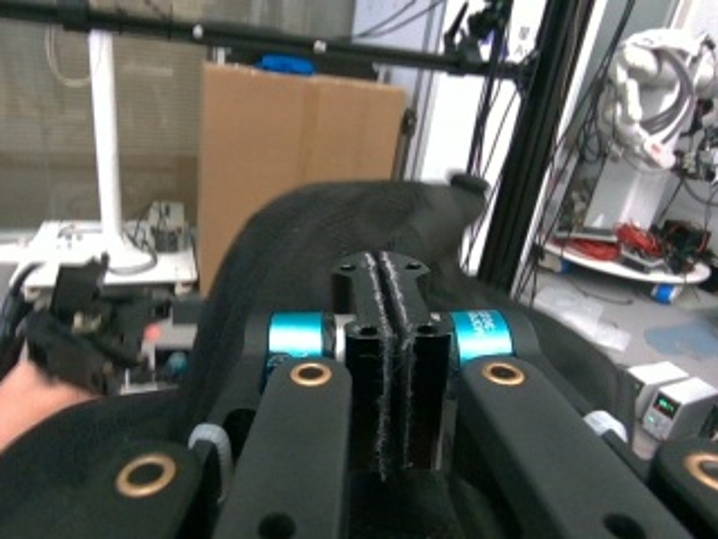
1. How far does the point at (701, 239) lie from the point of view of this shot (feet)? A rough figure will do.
10
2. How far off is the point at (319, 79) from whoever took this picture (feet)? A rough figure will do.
6
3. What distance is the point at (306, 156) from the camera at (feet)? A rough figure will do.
6
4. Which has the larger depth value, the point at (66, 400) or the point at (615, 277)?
point at (615, 277)
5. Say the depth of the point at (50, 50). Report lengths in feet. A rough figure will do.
7
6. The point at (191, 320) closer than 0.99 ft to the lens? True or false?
false
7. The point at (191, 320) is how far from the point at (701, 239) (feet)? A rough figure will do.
11
